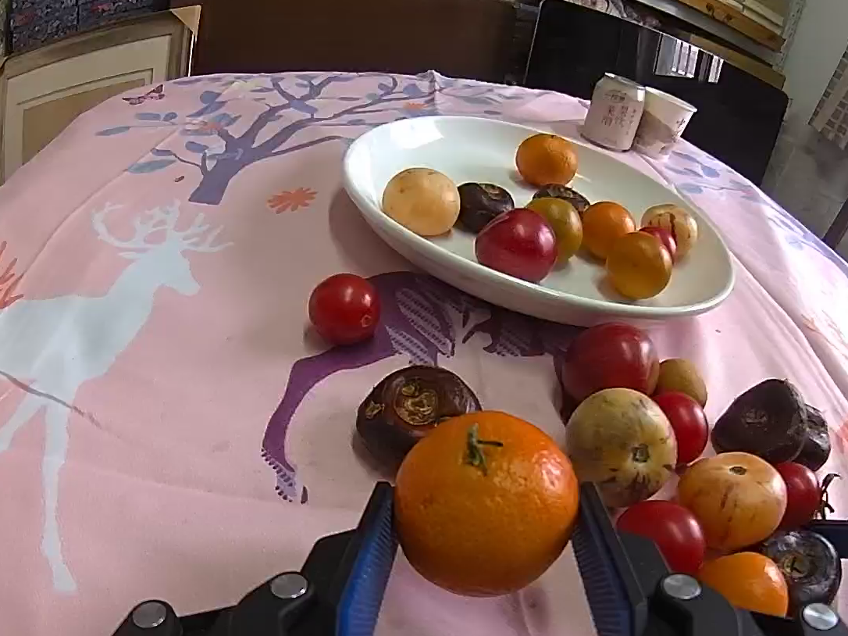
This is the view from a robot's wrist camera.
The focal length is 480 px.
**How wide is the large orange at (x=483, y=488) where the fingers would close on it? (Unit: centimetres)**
4.2cm

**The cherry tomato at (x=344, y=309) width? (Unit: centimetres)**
2.9cm

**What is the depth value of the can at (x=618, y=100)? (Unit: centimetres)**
48.4cm

